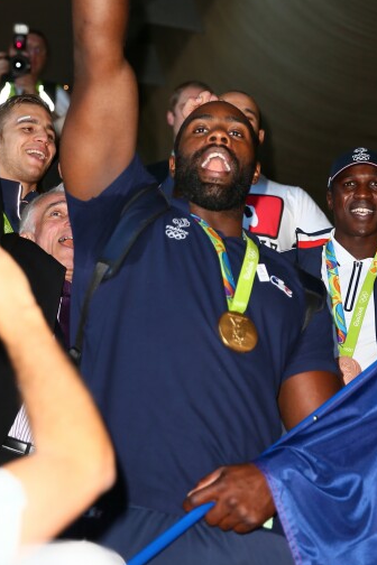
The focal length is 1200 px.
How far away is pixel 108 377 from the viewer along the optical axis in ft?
8.65

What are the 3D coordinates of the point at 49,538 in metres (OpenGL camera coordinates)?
(-0.17, -0.31, -1.45)

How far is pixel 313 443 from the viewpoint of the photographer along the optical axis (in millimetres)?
2825

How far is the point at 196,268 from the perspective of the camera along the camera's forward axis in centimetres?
280

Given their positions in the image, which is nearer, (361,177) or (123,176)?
(123,176)

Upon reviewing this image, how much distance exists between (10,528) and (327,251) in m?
2.87

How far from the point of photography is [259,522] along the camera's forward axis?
261cm

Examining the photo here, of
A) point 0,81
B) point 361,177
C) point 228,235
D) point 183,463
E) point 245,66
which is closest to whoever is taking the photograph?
point 183,463

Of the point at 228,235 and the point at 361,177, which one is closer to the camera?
the point at 228,235

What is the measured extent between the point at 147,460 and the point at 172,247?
523 mm

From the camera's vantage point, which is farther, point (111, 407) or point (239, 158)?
point (239, 158)

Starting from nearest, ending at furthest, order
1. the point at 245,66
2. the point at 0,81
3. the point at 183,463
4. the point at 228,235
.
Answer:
the point at 183,463 < the point at 228,235 < the point at 0,81 < the point at 245,66

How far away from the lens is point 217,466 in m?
2.59

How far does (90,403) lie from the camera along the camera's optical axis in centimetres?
148

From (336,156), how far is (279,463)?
258 inches

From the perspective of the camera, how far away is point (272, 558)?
260cm

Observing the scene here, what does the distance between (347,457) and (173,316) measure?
59 centimetres

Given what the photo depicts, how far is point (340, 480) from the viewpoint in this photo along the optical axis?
2.86 m

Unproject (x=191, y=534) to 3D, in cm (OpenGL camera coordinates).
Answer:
(1, -53, -252)

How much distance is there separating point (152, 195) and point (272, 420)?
0.60 metres

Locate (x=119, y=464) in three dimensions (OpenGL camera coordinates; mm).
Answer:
(-146, -386, -2557)

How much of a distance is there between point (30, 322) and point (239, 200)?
5.49 feet

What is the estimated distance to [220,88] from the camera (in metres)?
8.84
